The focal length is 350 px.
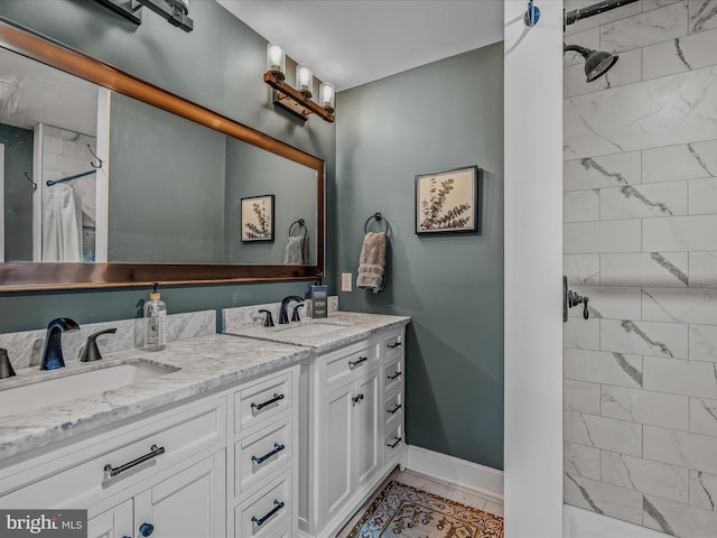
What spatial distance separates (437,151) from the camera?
2.15m

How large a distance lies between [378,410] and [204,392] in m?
1.10

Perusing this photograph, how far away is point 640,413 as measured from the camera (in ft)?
5.03

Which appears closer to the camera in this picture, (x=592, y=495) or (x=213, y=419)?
(x=213, y=419)

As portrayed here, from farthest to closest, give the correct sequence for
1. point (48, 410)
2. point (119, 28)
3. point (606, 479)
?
point (606, 479) → point (119, 28) → point (48, 410)

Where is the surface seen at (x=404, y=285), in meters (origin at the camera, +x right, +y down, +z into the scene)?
(0.30, 0.10, 2.24)

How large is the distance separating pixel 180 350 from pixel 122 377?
0.65ft

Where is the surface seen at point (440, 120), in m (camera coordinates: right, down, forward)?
(0.50, -0.91, 2.14)

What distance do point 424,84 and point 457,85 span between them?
0.22 m

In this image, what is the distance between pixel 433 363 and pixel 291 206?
1288 mm

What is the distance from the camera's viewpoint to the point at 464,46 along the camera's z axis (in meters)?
2.02

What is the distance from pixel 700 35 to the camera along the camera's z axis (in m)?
1.42

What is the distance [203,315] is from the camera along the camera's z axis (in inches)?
62.6

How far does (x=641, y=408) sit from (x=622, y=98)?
4.49 feet

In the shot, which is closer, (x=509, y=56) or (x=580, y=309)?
(x=509, y=56)

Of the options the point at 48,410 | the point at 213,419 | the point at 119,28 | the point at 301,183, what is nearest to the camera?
the point at 48,410

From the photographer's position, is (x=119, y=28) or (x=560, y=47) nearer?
(x=560, y=47)

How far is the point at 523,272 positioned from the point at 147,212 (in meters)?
1.42

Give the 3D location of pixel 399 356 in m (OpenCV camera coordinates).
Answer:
(0.25, 0.53, 2.12)

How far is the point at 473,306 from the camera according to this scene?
2025 millimetres

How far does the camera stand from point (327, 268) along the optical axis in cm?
245

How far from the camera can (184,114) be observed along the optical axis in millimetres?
1564

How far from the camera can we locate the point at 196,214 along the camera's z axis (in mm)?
1623
